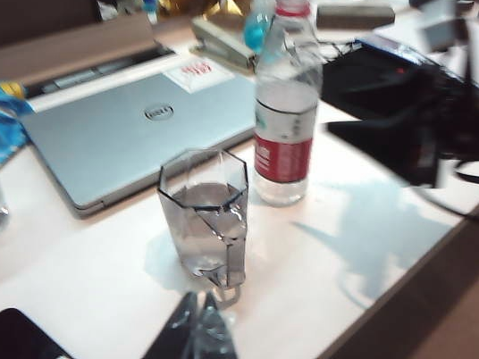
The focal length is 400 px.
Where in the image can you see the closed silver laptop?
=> (134, 128)
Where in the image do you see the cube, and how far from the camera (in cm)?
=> Not in frame
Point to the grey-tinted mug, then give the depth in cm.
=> (206, 216), 31.6 cm
